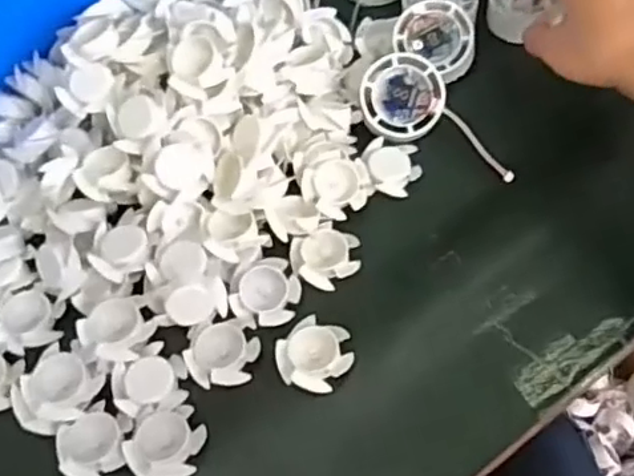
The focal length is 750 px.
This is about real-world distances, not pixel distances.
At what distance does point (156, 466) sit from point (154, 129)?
0.621 ft

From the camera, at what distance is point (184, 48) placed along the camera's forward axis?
0.448 m

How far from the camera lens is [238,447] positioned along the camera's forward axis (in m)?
0.401

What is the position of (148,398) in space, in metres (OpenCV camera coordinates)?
(-0.091, 0.087, 0.410)

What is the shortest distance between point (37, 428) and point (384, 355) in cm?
19.2

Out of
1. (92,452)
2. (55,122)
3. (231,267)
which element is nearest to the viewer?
(92,452)

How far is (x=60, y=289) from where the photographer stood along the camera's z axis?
1.444 ft

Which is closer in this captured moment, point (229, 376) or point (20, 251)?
point (229, 376)

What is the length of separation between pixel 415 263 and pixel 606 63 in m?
0.160

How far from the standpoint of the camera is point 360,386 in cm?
41.7

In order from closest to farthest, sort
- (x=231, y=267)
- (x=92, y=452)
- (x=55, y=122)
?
(x=92, y=452), (x=231, y=267), (x=55, y=122)

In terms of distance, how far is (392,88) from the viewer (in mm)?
483

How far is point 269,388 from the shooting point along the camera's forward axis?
41.4cm

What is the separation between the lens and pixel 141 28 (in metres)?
0.471

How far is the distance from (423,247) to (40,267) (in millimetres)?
233

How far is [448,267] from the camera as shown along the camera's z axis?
466mm

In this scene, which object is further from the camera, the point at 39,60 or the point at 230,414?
the point at 39,60

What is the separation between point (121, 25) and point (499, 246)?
0.912ft

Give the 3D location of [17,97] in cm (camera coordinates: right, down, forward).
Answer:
(-19.9, -9.3, 50.5)

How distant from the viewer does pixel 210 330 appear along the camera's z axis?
42.4 cm

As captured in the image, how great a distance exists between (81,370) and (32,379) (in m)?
0.026

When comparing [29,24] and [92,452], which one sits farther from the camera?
[29,24]

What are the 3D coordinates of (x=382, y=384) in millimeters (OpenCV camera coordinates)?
(37, 83, 424)
